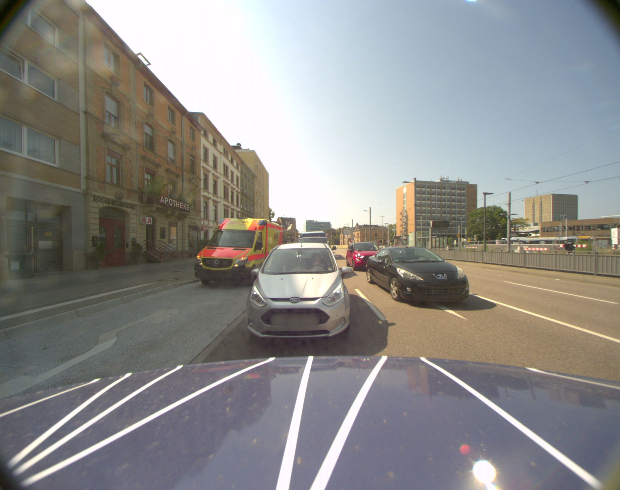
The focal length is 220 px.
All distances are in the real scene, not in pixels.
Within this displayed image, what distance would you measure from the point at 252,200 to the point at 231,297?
42.4 m

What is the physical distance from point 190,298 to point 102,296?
2.41 m

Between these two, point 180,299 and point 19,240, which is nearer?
point 180,299

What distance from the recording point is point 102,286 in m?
8.16

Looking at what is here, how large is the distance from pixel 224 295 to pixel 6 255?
34.8ft

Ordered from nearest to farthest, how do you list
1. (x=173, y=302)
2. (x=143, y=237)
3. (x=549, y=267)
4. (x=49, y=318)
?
(x=49, y=318) < (x=173, y=302) < (x=549, y=267) < (x=143, y=237)

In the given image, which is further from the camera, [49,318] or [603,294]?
[603,294]

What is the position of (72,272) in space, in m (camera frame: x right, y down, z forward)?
(-13.18, 1.37, 12.04)

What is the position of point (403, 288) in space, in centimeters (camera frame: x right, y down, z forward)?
(218, 96, 512)

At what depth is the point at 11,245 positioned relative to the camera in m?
10.0

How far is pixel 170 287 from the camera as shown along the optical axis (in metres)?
7.51

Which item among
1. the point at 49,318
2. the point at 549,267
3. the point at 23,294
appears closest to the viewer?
the point at 49,318

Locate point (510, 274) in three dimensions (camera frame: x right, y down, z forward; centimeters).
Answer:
(1053, 142, 1149)

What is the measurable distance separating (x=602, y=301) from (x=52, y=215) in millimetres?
22842

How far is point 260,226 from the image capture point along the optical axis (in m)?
9.32

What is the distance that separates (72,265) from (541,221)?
9241cm

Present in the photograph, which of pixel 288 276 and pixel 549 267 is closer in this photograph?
pixel 288 276

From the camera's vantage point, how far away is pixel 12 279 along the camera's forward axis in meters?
8.75

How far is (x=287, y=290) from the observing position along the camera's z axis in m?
3.48

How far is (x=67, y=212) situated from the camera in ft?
39.2

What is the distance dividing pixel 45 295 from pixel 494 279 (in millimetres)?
16929

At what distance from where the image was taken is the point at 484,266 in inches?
551

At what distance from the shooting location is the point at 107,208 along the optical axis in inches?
560
